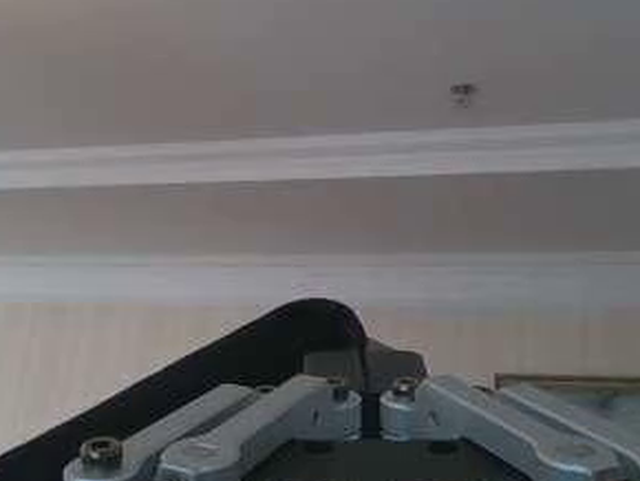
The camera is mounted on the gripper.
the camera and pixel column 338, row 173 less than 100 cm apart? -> No.
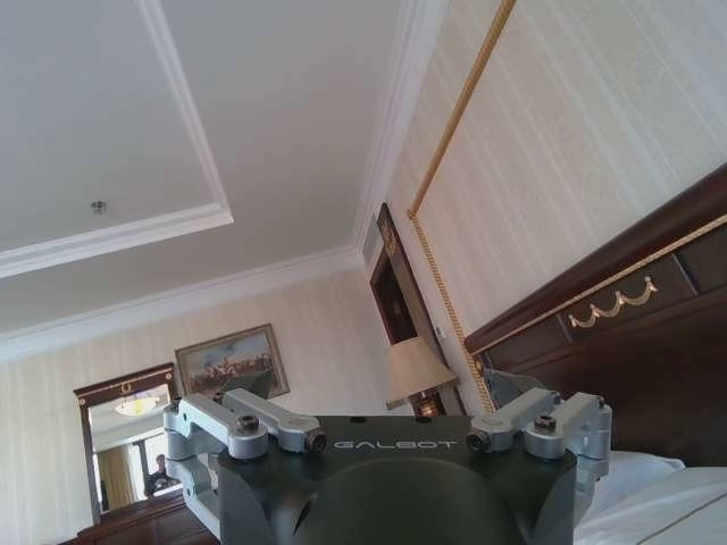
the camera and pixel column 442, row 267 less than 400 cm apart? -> Yes.
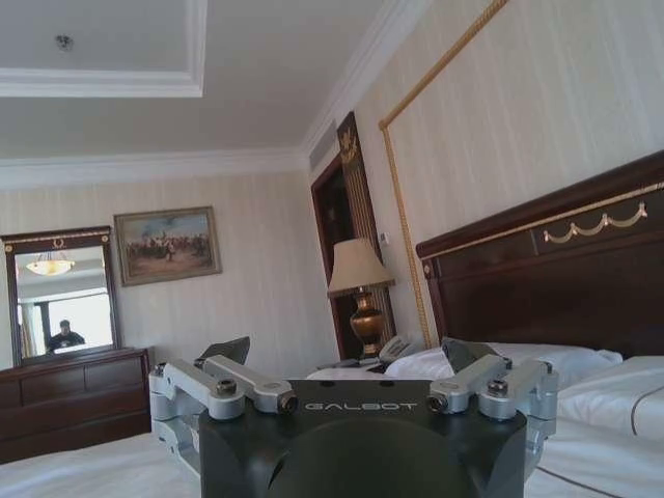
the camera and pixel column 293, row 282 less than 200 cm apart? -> No.
